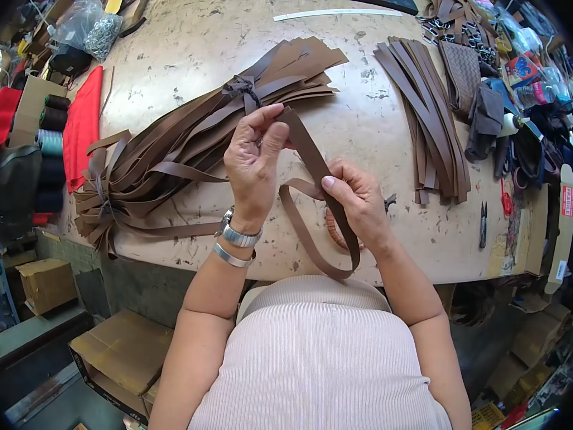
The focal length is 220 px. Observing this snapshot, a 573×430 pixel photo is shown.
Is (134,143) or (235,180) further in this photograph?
(134,143)

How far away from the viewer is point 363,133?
35.2cm

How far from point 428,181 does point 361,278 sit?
218 millimetres

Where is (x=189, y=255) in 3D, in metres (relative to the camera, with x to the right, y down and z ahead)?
(-0.186, 0.077, 0.388)

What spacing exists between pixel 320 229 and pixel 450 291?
2.805 feet

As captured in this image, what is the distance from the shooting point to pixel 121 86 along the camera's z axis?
14.56 inches

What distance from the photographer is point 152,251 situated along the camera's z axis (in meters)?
0.39

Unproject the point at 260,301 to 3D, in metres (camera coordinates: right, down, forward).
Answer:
(-0.042, 0.144, 0.345)

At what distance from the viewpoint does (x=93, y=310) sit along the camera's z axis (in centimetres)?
130.2

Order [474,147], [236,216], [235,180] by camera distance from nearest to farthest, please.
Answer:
1. [235,180]
2. [236,216]
3. [474,147]

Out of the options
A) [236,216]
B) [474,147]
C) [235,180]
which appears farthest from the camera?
[474,147]

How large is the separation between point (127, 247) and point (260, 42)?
1.712 feet

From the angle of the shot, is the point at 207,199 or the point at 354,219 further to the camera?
the point at 207,199

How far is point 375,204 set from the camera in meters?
0.21

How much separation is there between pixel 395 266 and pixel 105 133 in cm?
65.8

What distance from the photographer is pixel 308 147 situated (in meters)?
0.21

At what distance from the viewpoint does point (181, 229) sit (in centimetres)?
38.7

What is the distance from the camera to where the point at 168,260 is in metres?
0.39

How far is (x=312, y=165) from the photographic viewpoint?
0.22 metres

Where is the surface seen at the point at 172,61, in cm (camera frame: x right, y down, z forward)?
(-25.5, -35.1, 35.7)

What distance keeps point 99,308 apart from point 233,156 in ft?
6.93

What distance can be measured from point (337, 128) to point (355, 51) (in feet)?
0.61

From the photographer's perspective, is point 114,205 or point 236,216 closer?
point 236,216
